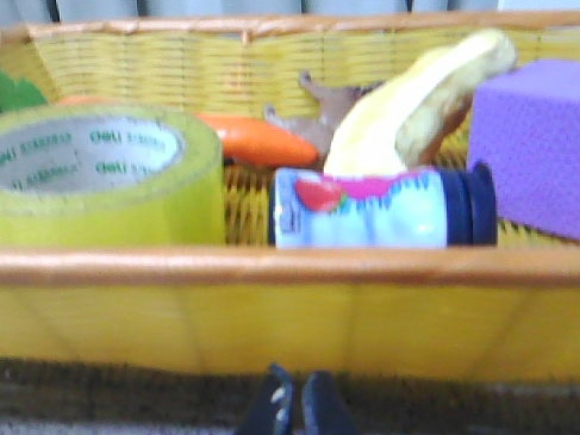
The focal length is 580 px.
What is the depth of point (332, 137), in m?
0.32
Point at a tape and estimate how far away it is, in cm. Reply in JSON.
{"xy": [73, 179], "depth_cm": 27.7}
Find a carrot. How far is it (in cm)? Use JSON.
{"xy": [256, 141], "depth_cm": 30.9}
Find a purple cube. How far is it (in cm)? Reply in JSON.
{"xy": [560, 143], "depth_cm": 25.1}
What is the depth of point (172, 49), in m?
0.39
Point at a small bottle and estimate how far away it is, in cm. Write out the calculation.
Pixel: (381, 210)
Opposite edges: (272, 211), (495, 205)
Apparent size = sqrt((495 - 272)^2 + (211 - 205)^2) = 223 px
Real size ≈ 7.9 cm
Depth = focal length * real size / apparent size = 580 * 7.9 / 223 = 20.5 cm
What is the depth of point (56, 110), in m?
0.27
